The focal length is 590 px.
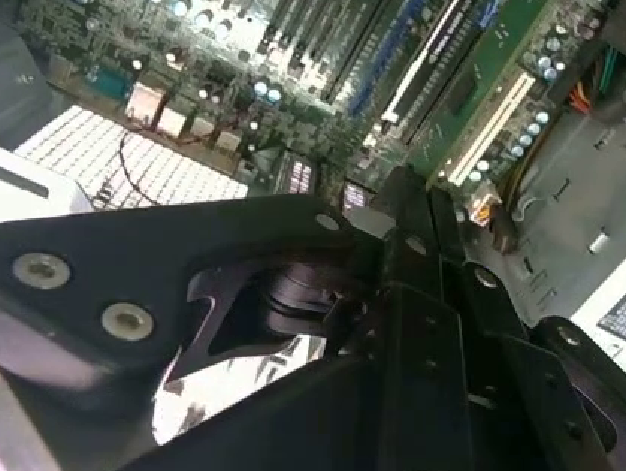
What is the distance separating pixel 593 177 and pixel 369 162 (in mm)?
149

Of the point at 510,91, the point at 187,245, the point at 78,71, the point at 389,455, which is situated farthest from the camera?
the point at 78,71

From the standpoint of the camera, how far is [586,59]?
1.123 feet

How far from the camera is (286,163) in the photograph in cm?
38.8

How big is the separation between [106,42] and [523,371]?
359 mm

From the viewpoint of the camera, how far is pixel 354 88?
38.3 centimetres

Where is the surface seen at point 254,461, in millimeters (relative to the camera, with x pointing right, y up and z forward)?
(-7, -26, 68)

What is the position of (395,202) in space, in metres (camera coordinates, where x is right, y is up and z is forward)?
(0.022, 0.009, 0.154)

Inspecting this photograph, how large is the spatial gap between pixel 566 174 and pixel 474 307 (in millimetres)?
266

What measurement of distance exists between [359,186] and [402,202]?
0.268 metres

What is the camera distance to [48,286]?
0.250 feet

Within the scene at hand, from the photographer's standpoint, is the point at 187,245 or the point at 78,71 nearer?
the point at 187,245

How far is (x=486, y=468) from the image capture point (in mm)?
80

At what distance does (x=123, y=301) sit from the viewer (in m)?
0.079

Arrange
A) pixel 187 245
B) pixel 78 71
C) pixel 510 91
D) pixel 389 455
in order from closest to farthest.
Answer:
pixel 389 455 < pixel 187 245 < pixel 510 91 < pixel 78 71

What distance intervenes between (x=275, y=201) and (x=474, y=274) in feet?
0.154

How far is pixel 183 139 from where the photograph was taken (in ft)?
1.262

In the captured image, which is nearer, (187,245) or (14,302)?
(14,302)

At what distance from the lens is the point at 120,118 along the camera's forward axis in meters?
0.371

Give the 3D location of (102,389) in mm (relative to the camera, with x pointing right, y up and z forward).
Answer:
(-25, -18, 72)

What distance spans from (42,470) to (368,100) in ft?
1.119

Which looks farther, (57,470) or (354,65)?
(354,65)

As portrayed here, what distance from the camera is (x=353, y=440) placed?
0.076 m
